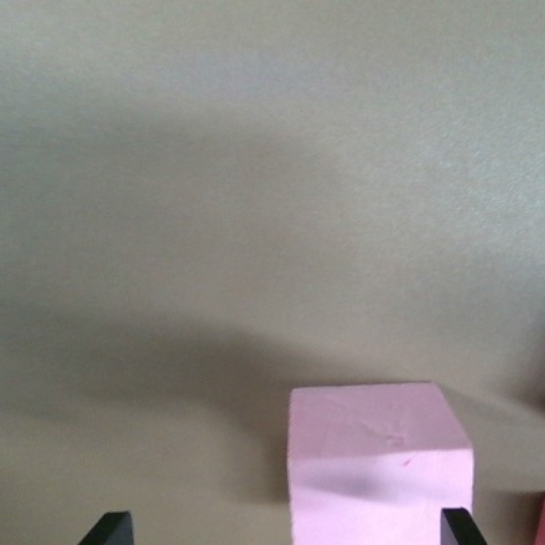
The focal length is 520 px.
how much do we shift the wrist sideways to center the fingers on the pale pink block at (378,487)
0.030 m right

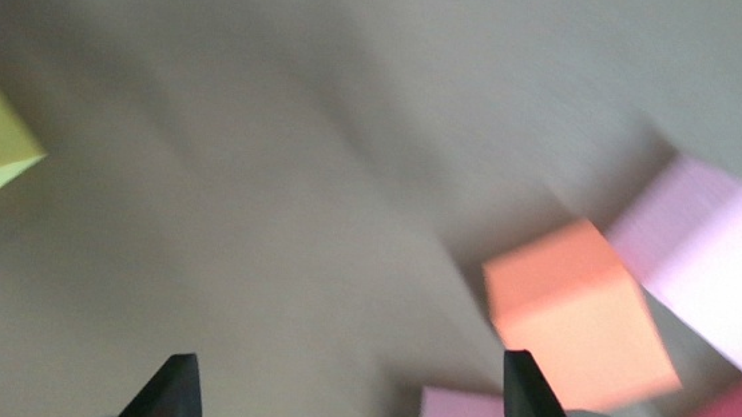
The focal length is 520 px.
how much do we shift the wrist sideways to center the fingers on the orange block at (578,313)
0.094 m right

